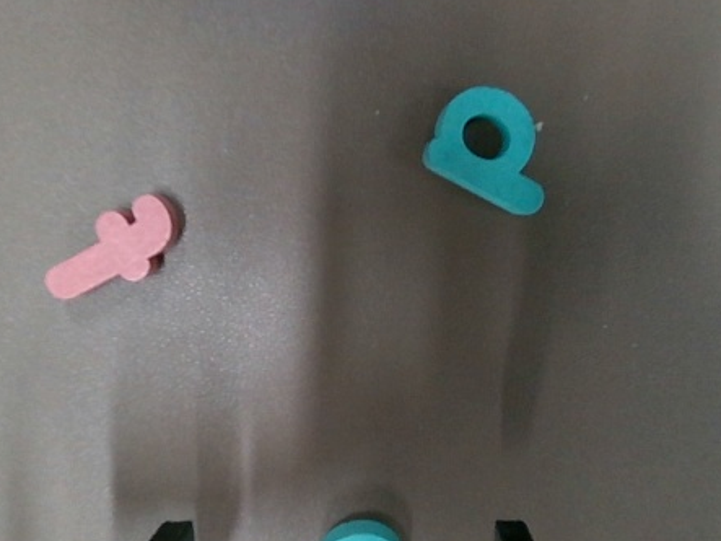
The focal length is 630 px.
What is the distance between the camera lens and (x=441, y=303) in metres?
0.163

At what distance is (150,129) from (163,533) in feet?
0.316

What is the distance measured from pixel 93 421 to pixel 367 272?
7.9 cm

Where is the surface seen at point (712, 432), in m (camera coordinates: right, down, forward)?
(0.097, 0.045, 0.168)

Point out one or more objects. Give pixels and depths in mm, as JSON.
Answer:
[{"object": "pink letter", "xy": [111, 253], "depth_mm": 153}]

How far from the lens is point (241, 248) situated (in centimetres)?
16.0

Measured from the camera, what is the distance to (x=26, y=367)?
15.9 centimetres

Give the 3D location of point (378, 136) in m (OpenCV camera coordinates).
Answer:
(0.005, -0.034, 0.161)

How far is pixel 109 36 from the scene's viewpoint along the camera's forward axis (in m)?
0.157

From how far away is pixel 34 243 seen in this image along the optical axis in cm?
15.8

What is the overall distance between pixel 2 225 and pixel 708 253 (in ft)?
0.596

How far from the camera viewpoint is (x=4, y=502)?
160 mm

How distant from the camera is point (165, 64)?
15.8 cm

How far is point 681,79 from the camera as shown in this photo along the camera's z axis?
164mm

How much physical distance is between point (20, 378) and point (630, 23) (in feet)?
0.590
